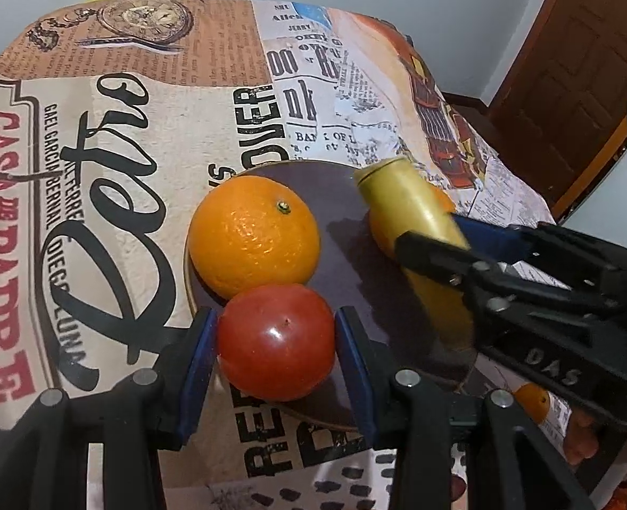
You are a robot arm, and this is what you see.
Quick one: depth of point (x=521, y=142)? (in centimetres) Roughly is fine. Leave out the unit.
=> 168
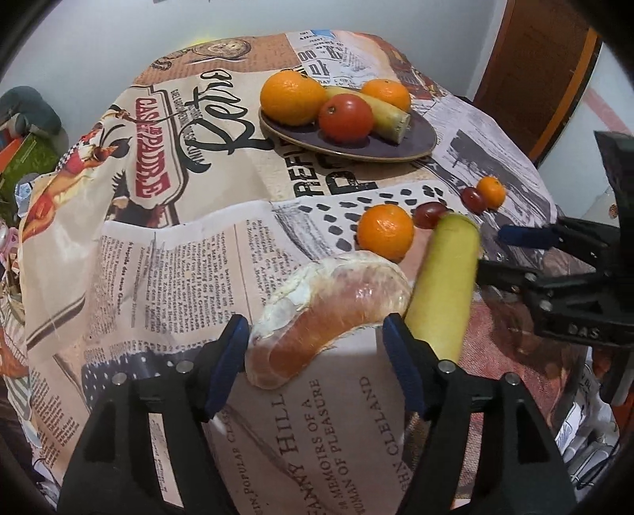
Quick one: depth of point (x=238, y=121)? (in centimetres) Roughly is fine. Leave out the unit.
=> 24
